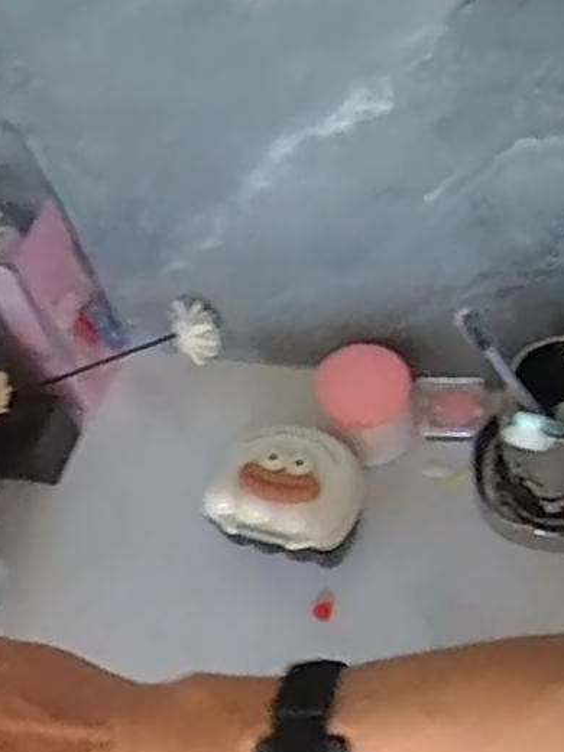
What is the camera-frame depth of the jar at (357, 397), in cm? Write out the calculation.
Opposite edges: (368, 343), (368, 466)
Physical size across the line of sight ≈ 7.8 cm
Size in pixels = 466 - 343 = 123 px
Focal length ≈ 840 px
Distance from the camera = focal length × physical size / size in pixels = 840 × 7.8 / 123 = 53.3 cm
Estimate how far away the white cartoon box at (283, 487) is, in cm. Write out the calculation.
Opposite edges: (203, 494), (365, 494)
Physical size across the line of sight ≈ 9.6 cm
Size in pixels = 365 - 203 = 162 px
Distance from the camera = focal length × physical size / size in pixels = 840 × 9.6 / 162 = 49.8 cm
